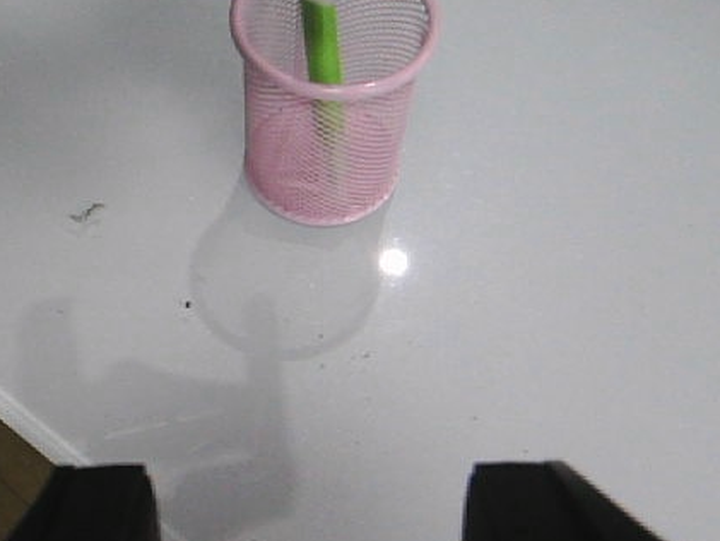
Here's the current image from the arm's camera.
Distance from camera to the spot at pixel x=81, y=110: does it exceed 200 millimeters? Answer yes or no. yes
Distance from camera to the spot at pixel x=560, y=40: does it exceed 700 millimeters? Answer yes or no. no
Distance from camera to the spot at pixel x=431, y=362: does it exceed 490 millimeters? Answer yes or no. no
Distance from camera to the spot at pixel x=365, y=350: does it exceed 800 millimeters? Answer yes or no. no
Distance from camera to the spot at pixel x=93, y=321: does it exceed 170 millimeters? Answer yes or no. yes
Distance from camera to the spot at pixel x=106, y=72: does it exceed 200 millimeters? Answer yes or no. yes
